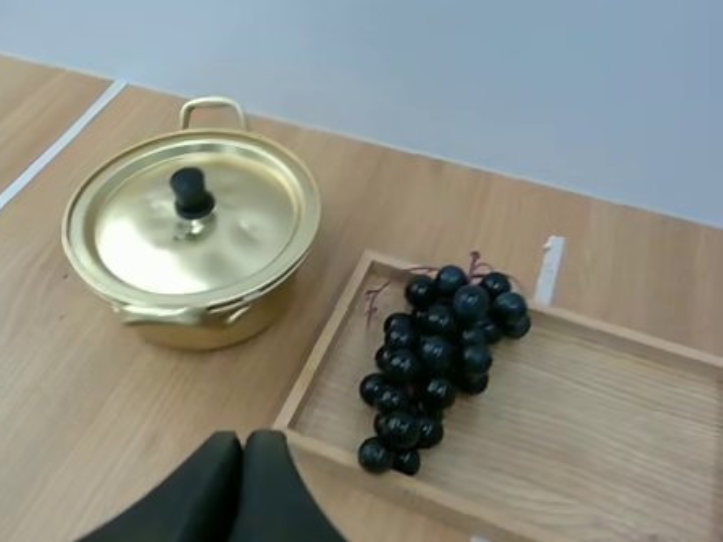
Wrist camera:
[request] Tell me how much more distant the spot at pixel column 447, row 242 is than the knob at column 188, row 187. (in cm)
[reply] ~11.1 cm
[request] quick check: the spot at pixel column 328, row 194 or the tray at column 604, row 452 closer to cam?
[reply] the tray at column 604, row 452
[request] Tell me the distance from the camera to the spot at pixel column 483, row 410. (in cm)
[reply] ~39.6 cm
